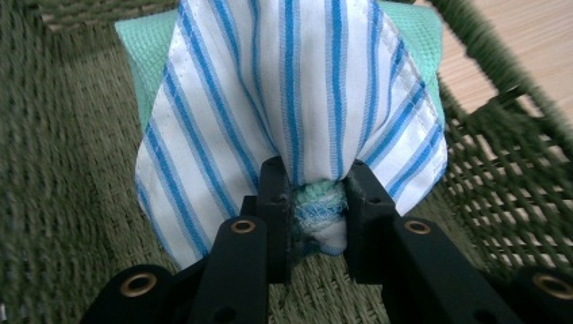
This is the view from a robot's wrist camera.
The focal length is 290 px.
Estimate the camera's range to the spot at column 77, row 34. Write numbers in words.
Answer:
Twenty-seven centimetres.
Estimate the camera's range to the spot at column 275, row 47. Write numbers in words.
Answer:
Eight centimetres.
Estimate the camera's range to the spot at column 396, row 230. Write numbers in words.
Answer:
Seven centimetres.
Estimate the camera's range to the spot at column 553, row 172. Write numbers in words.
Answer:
Fifteen centimetres.
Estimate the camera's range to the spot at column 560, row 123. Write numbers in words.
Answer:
Fourteen centimetres.
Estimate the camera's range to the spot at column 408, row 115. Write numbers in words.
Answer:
Ten centimetres.
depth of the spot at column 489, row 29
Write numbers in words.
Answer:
Fifteen centimetres.
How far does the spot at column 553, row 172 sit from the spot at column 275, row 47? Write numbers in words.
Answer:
Sixteen centimetres.
